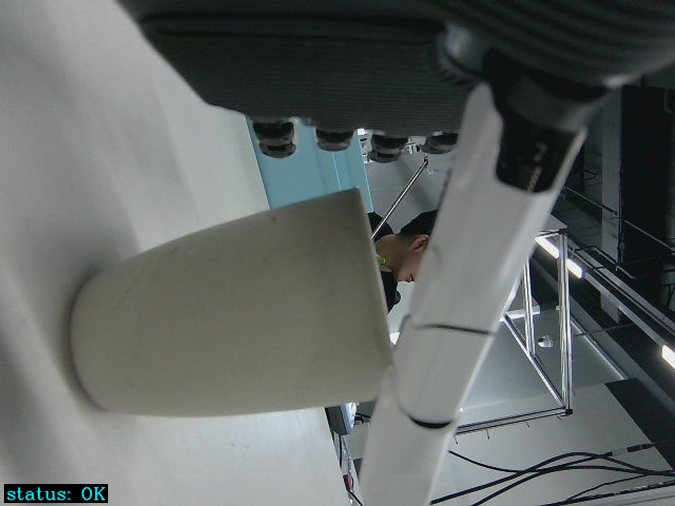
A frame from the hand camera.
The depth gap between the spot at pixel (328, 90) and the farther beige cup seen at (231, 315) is 4.4 cm.
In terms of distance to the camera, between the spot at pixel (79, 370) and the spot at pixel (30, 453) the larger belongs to the spot at pixel (79, 370).
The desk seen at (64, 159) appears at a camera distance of 18.5 cm.
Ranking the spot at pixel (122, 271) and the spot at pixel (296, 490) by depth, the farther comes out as the spot at pixel (296, 490).
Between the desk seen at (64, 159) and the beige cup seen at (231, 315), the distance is 9.6 cm.
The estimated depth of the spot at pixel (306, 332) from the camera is 14.8 cm.
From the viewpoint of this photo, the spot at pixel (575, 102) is 8.7 cm away.
